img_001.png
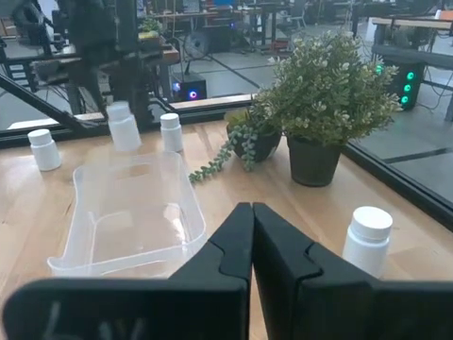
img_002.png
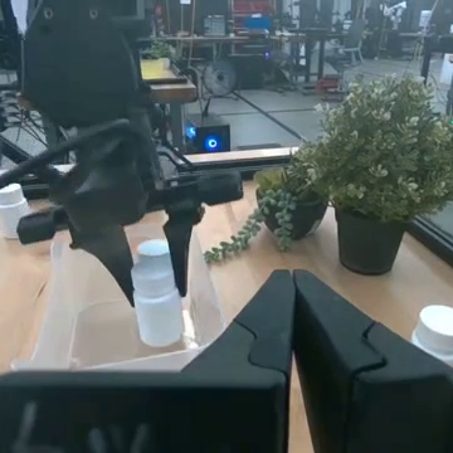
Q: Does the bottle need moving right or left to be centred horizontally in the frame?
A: left
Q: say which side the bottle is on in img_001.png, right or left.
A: right
